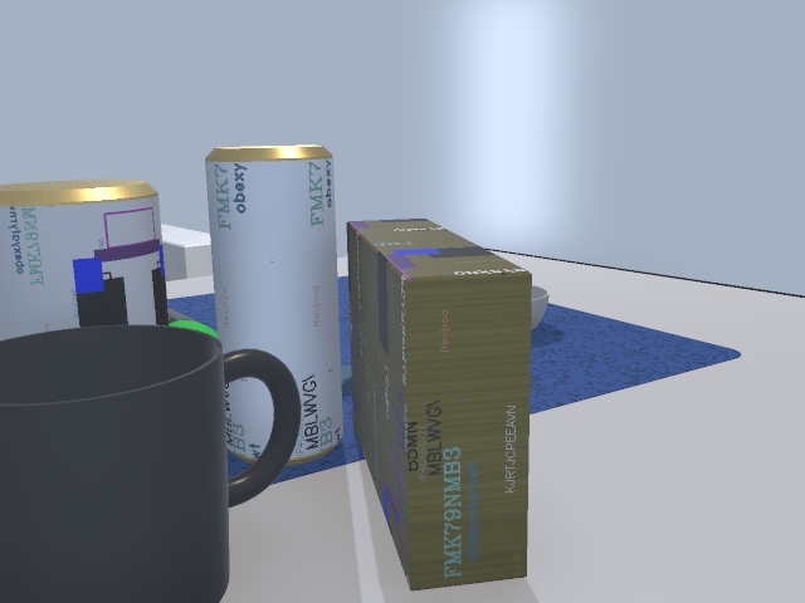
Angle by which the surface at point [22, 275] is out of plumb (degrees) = 0
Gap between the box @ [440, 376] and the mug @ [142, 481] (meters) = 0.03
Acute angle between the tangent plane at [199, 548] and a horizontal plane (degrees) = 87
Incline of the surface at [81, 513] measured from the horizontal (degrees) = 88
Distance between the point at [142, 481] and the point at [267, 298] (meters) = 0.12
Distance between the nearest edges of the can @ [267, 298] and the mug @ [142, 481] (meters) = 0.04
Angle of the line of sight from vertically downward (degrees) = 78
